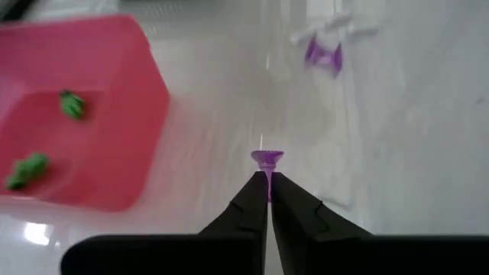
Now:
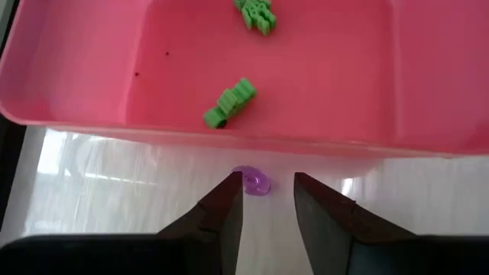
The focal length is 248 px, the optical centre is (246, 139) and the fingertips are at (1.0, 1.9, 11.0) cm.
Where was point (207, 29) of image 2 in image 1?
[45, 117]
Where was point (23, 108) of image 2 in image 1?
out of view
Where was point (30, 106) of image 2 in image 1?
out of view
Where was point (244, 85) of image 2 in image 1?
[35, 158]
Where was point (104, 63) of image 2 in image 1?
out of view
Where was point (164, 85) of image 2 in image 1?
out of view
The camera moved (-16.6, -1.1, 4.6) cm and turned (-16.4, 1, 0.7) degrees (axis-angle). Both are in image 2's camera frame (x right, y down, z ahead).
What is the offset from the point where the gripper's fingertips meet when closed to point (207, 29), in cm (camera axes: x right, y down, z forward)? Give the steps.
Match in image 1: (45, 117)
Lens distortion: small
Without the rotation = (45, 117) rotated by (16.4, -1, -0.7) degrees = (23, 43)
Parallax in x = 23 - 207 = -184 px
Pixels from centre = 23 - 246 = -223 px
Depth = (focal length · move right - pixels from centre · move ahead) / parallax = (248 · (-16.6) - (-223) · 4.6) / (-184) = (-4116.8 - (-1025.8)) / (-184) = -3091 / (-184) = 16.8 cm
Right of the camera = (x - centre x) · depth / focal length = (207 - 246) · 16.8 / 248 = -2.6 cm
Down from the camera = (y - centre y) · depth / focal length = (29 - 139) · 16.8 / 248 = -7.5 cm
From the fingertips = (right, down, depth) - fingertips = (-2.6, -7.5, 16.8) - (1.0, 1.9, 11.0) = (-3.6, -9.4, 5.8) cm
Is that point where the fingertips would close? no
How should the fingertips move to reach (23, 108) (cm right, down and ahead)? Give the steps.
Match in image 1: out of view, so can't triangulate
Estimated depth ≈ 9.5 cm
Right of the camera = (x - centre x) · depth / focal length = (23 - 246) · 9.5 / 248 = -8.5 cm
Down from the camera = (y - centre y) · depth / focal length = (108 - 139) · 9.5 / 248 = -1.2 cm
From the fingertips = (right, down, depth) - fingertips = (-8.5, -1.2, 9.5) - (1.0, 1.9, 11.0) = (-9.5, -3.1, -1.5) cm
Is that point where the fingertips would close? no
